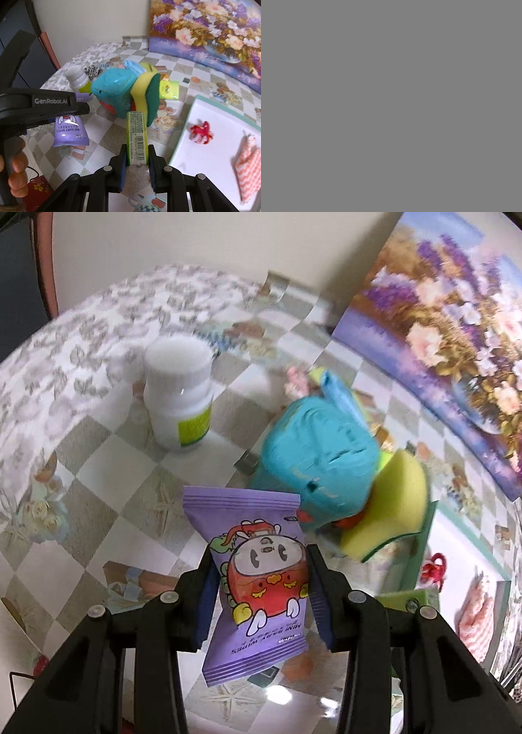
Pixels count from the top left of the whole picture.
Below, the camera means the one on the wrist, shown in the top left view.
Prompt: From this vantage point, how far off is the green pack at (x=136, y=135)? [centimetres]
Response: 10.8 cm

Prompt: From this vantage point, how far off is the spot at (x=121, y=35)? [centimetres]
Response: 57.6 cm

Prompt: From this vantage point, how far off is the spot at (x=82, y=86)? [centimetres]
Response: 27.4 cm

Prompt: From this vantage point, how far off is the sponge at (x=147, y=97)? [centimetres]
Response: 16.9 cm

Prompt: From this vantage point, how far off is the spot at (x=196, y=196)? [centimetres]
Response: 4.3 cm

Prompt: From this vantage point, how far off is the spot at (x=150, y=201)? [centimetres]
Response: 13.6 cm

